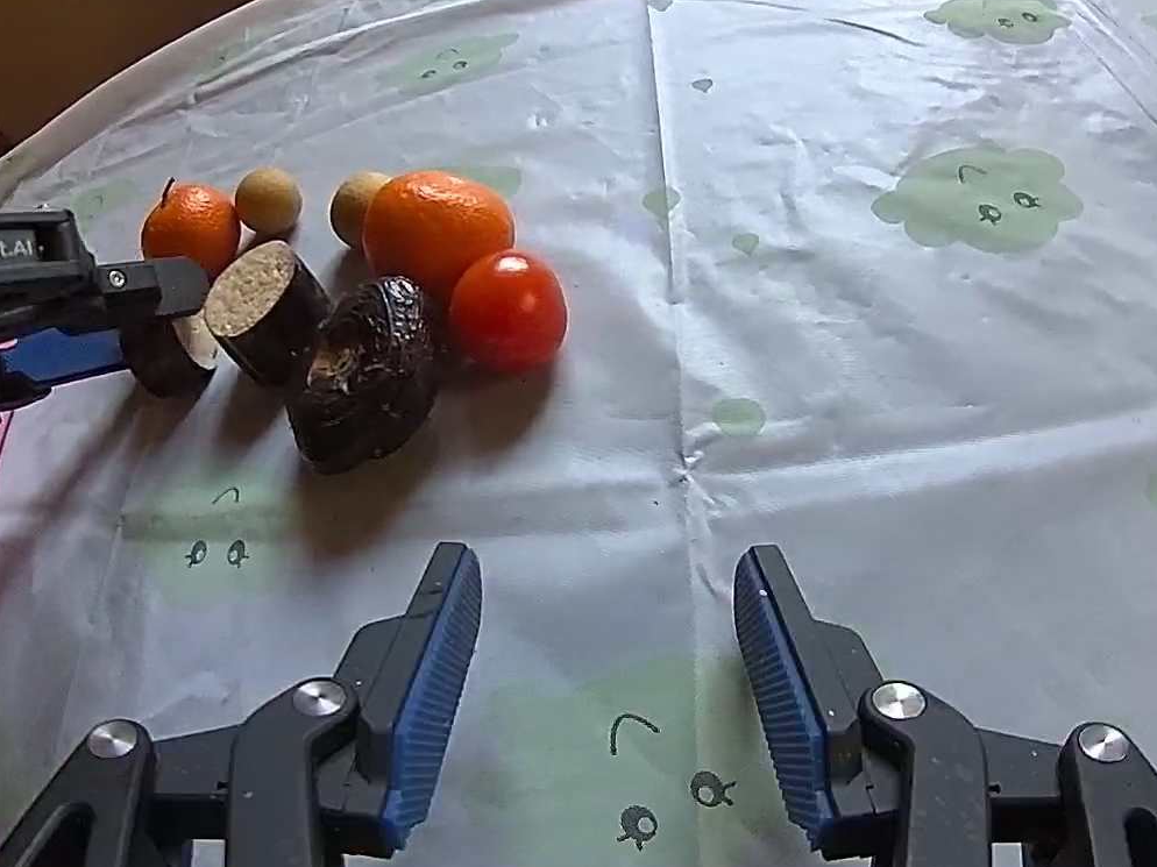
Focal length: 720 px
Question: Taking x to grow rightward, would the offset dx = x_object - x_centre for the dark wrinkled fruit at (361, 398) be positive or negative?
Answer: negative

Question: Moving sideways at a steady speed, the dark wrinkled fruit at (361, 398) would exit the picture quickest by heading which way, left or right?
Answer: left

